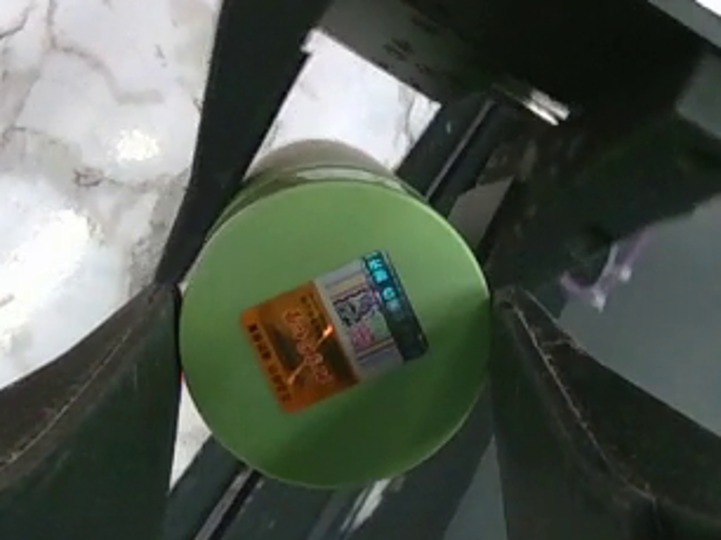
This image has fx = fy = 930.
camera to the cap at (331, 350) distance pls
(in cm)
14.2 cm.
Compute the norm of the vector from point (561, 218) to the cap at (331, 350). (in cm)
5.5 cm.
Kindly provide the distance between point (585, 272) and point (255, 31). (in cm)
50.4 cm.
